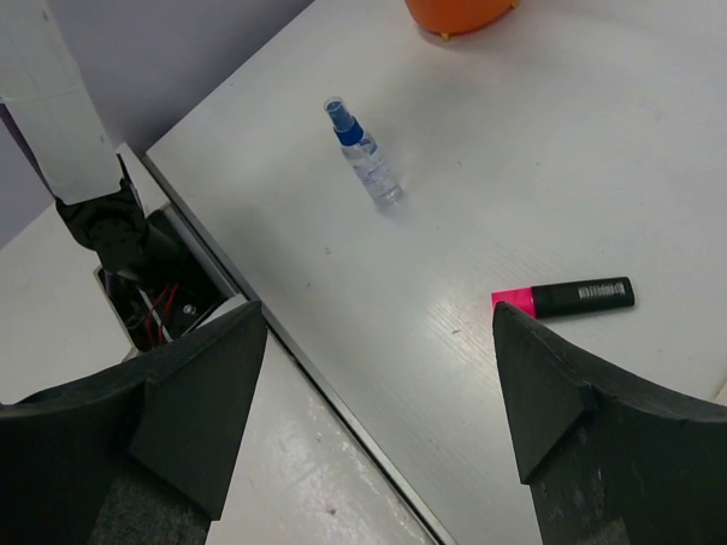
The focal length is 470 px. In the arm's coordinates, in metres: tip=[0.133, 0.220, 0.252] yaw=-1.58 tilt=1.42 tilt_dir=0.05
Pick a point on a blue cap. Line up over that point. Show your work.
Blue cap: pixel (348, 130)
Going straight down, the gripper lands at: (509, 439)
Gap right in the picture ~ -0.090 m
Gap up in the picture ~ 0.235 m
Picture right, in the arm's axes = (cos(yaw), sin(yaw)) = (cos(-1.58), sin(-1.58)) = (-0.009, -1.000)
Picture up, in the arm's axes = (-sin(yaw), cos(yaw)) = (1.000, -0.009)
Move = gap right * picture right + gap up * picture up = -0.090 * (-0.009, -1.000) + 0.235 * (1.000, -0.009) = (0.236, 0.088) m
Target = tip + move = (0.133, 0.220) + (0.236, 0.088) = (0.369, 0.308) m
Length of the move = sqrt(0.236**2 + 0.088**2) = 0.252 m
Lined up before the move (within 0.02 m)? 0.252 >= 0.02, so no
